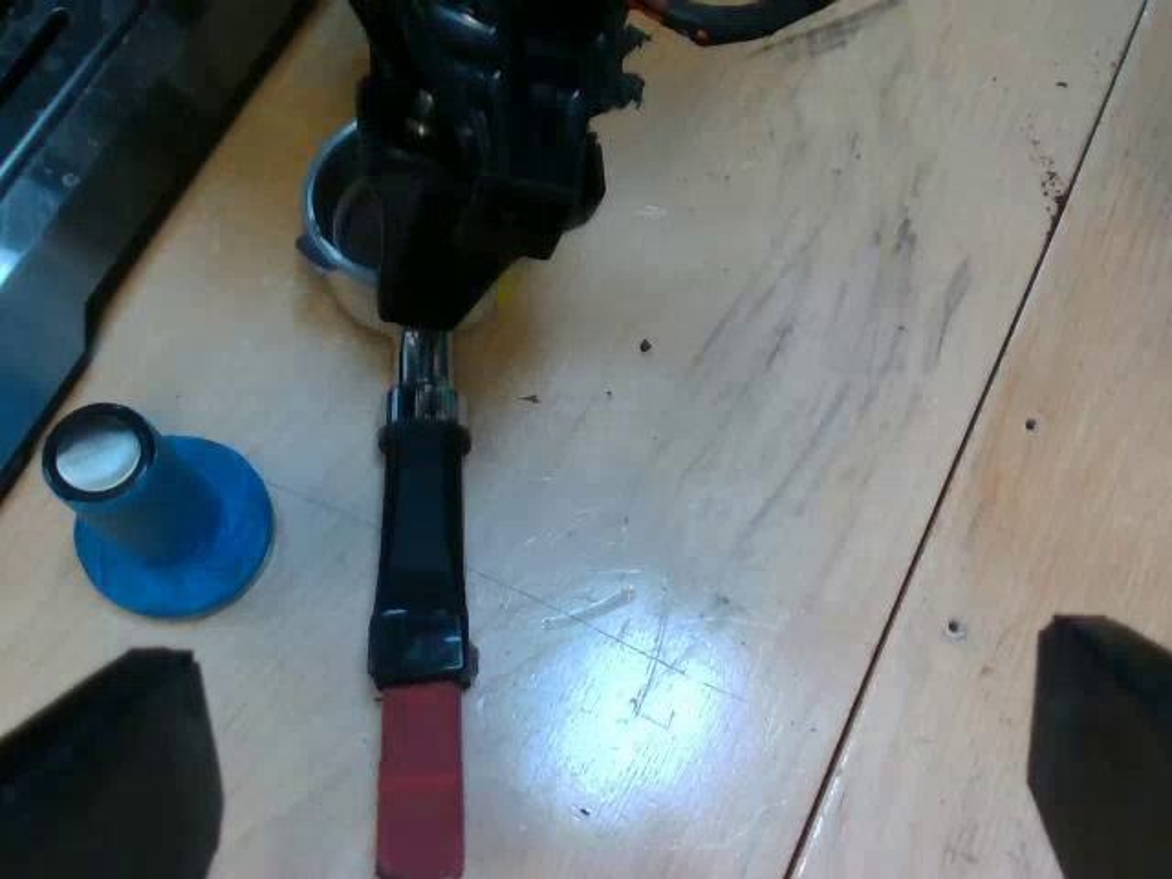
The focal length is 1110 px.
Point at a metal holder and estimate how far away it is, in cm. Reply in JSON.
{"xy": [418, 531], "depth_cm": 29.3}
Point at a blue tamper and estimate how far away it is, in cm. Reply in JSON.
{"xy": [165, 513], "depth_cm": 26.5}
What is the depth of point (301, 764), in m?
0.30
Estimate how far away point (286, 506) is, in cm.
31.8
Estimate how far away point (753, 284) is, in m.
0.35
